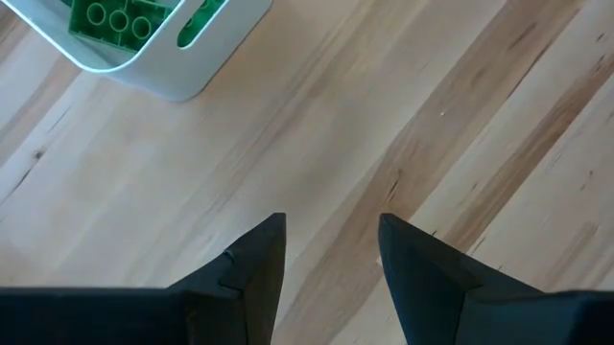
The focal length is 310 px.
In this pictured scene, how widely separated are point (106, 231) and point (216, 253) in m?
0.086

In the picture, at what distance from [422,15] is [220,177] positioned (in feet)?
0.626

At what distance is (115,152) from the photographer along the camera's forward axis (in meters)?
0.235

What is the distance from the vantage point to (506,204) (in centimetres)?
21.4

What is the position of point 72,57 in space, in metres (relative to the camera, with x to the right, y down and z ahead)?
(-0.124, -0.062, 0.161)

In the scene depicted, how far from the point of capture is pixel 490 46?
0.222 m

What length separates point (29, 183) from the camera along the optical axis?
0.238 metres

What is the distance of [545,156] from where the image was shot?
0.214 metres

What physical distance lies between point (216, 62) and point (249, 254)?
7.42 inches

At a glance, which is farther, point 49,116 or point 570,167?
point 49,116

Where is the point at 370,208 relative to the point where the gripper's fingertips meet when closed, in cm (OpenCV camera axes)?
(3.4, 0.4, 11.1)

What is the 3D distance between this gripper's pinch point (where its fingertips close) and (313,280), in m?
0.124

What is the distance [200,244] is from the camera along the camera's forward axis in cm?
22.7

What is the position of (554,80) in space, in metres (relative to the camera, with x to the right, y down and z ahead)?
(0.173, -0.068, 0.217)

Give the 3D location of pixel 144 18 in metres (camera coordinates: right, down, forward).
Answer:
(-0.104, -0.099, 0.194)

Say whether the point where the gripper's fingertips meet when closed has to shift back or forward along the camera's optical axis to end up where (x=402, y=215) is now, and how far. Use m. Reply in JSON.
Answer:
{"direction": "forward", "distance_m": 0.109}

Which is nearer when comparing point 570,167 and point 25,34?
point 570,167

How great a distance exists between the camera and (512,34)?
0.726ft

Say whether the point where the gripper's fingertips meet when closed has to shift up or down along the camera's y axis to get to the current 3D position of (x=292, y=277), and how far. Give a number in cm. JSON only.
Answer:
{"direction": "down", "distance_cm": 5.4}

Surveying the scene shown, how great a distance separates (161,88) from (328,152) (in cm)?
11.8

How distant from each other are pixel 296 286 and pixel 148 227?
118 millimetres

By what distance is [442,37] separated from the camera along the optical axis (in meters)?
0.225

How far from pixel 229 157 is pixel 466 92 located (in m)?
0.178

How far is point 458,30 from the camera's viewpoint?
8.83 inches
